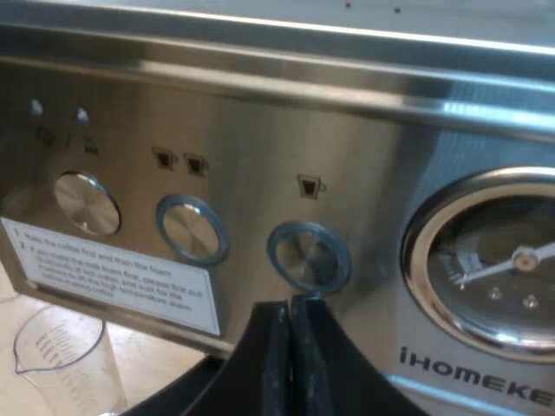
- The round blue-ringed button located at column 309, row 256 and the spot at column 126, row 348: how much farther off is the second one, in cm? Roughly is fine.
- 32 cm
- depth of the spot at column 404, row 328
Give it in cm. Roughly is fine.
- 12 cm
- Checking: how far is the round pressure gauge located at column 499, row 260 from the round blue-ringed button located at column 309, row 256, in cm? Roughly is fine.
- 4 cm
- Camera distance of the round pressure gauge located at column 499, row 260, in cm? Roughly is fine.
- 11 cm
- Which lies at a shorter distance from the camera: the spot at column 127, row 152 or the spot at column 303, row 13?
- the spot at column 303, row 13
